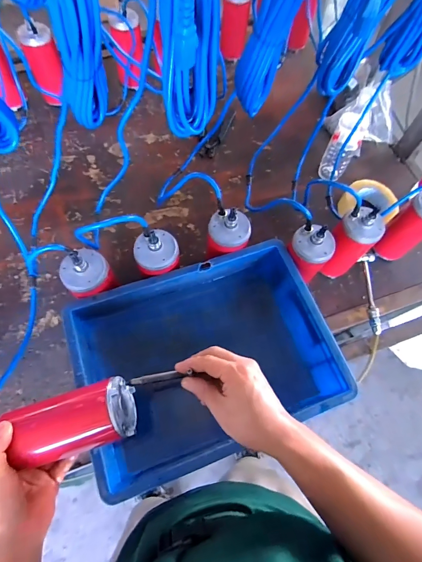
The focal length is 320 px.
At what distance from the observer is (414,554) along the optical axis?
0.300 m

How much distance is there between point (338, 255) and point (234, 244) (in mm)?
285

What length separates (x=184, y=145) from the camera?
84.3 centimetres

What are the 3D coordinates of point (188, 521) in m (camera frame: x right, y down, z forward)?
(-0.027, 0.296, 0.388)

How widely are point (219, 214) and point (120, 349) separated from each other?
312 mm

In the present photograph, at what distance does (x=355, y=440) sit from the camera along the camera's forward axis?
1278mm

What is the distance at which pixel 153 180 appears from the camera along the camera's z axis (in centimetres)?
79.5

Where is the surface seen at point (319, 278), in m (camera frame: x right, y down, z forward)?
(0.245, -0.005, 0.714)

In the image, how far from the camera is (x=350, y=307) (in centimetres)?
69.1

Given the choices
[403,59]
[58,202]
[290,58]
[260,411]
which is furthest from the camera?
[290,58]

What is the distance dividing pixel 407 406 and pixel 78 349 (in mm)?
1442

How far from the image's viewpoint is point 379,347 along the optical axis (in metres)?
0.662

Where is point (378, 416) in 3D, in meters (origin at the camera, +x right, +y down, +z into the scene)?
(0.697, 0.566, 1.317)

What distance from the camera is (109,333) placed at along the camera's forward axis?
594 millimetres

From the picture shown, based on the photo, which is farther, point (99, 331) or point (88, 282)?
point (99, 331)

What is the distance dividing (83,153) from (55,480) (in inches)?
28.20

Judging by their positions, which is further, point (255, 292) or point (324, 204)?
point (324, 204)

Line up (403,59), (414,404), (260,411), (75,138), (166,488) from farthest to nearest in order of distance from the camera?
(414,404) > (166,488) > (75,138) > (403,59) > (260,411)

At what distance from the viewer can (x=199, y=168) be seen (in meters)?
0.812

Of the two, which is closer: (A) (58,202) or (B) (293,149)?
(A) (58,202)

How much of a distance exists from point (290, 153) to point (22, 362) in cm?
78.4

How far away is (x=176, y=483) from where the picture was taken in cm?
122.0

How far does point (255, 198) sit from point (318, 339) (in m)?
0.414
